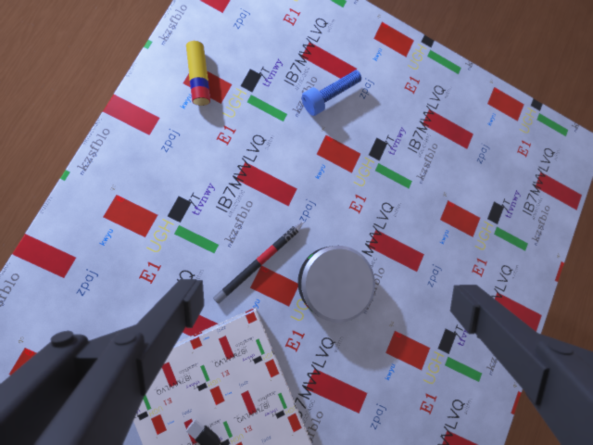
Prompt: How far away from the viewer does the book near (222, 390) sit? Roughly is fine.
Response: 35 centimetres

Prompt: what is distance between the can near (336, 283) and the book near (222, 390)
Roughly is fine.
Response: 16 centimetres

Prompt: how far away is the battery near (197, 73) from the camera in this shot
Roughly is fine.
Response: 38 centimetres

